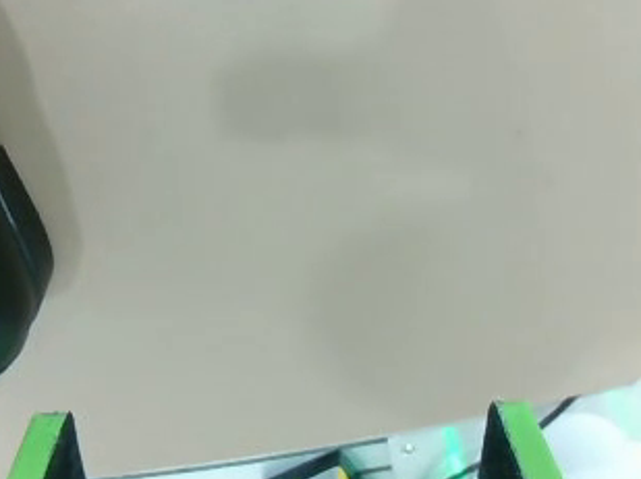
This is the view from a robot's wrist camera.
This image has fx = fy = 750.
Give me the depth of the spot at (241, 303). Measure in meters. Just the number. 0.350
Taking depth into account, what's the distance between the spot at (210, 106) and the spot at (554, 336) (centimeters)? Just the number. 20.1
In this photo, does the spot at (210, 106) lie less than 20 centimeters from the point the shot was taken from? No.
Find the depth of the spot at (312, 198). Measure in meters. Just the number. 0.326
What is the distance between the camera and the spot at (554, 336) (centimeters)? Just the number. 36.4
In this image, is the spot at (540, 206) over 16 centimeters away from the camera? Yes.
